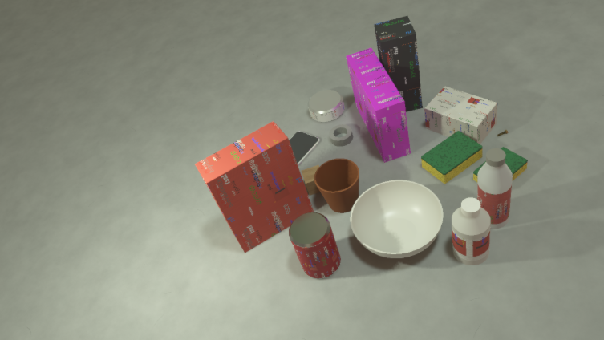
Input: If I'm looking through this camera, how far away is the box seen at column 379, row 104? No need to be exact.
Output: 1022 millimeters.
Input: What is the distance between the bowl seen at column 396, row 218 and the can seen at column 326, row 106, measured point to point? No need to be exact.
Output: 353 millimeters.
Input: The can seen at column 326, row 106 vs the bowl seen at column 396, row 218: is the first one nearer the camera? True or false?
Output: False.
